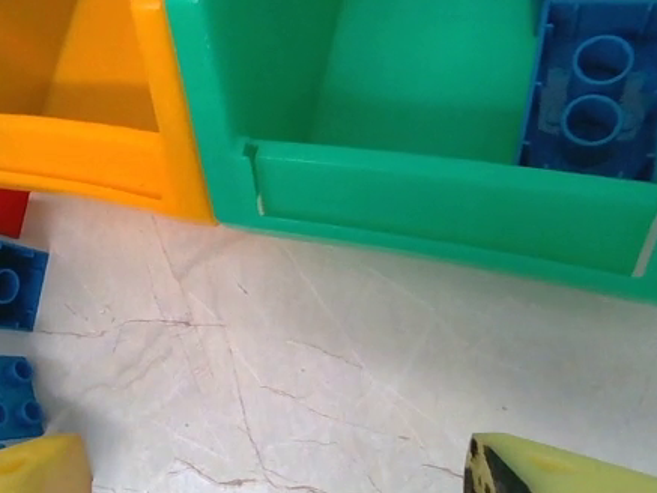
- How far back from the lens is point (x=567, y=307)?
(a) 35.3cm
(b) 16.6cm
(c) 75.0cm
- (b)
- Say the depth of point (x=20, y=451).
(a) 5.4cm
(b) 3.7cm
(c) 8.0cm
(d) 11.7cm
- (c)
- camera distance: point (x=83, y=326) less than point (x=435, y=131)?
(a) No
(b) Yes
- (a)
